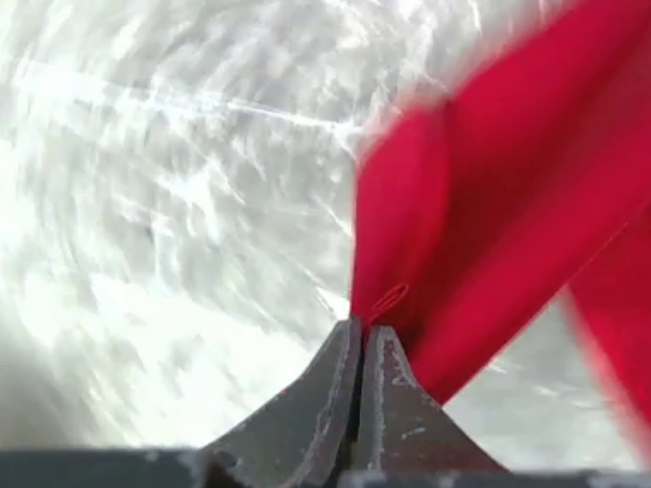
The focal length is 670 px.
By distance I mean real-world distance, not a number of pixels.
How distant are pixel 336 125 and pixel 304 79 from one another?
2.9cm

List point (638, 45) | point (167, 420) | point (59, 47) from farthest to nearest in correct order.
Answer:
point (59, 47) → point (167, 420) → point (638, 45)

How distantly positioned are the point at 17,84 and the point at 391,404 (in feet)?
1.071

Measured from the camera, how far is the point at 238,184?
1.104ft

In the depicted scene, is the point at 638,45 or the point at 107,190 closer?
the point at 638,45

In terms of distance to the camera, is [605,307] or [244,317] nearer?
[605,307]

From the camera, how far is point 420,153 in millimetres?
316

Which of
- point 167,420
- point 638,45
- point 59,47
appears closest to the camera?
point 638,45

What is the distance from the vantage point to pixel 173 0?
1.152 ft

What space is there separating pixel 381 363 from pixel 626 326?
0.751ft

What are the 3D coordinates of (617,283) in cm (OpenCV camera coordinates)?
(13.7, 1.9, 30.3)

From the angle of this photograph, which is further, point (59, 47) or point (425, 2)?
point (59, 47)

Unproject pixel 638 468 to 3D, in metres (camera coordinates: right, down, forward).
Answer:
(0.146, 0.105, 0.296)

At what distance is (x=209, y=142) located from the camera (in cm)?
34.1

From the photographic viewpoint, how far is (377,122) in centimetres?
33.0

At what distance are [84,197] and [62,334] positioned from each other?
68mm

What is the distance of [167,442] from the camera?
1.077ft

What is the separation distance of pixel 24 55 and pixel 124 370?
168mm

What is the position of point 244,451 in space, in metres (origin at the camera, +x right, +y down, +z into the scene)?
(-0.009, 0.025, 0.080)

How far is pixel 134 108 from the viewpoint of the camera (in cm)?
34.8

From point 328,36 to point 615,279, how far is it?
18.4 cm

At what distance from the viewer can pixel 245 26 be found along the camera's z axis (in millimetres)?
345

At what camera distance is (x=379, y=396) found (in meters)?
0.099
